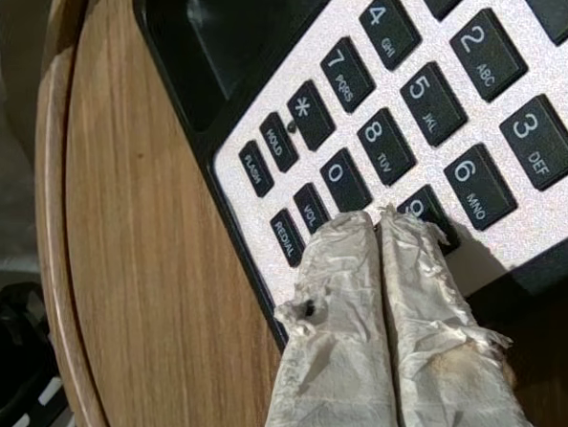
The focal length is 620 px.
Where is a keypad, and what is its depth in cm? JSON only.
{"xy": [434, 103], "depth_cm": 12.7}
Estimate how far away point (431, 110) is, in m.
0.128
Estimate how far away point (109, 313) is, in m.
0.296
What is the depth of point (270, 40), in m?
0.162
